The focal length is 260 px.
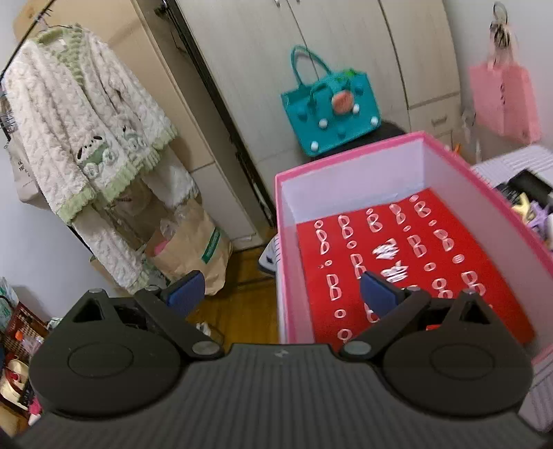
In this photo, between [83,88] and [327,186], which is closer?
[327,186]

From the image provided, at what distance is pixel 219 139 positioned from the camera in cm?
117.6

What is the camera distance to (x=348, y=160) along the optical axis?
1.036 ft

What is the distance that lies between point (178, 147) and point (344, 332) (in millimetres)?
1069

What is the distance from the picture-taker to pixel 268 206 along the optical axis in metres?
1.215

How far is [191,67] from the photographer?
1047 millimetres

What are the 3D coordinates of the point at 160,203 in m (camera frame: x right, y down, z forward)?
(-0.553, -0.048, 1.130)

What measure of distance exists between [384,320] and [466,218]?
0.848ft

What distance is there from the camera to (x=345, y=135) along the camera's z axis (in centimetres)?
83.3

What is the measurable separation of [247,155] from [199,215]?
0.331 metres

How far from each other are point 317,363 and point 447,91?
1.329m

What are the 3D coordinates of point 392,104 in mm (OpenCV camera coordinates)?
(488, -467, 957)

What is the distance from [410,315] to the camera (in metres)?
0.071

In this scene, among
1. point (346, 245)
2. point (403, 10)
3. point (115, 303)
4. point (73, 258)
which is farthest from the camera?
point (73, 258)

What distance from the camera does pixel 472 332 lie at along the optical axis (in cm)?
5.5

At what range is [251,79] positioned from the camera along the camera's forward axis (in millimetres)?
846

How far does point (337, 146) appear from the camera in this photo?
33.66 inches

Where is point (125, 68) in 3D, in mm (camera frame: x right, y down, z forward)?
(-569, -546, 733)

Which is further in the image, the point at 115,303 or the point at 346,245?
the point at 346,245

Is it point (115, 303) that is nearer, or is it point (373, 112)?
point (115, 303)

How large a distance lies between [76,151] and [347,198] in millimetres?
731

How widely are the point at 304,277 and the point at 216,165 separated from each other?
3.123ft

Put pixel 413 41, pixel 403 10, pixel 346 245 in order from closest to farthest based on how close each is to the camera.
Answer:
pixel 346 245, pixel 403 10, pixel 413 41
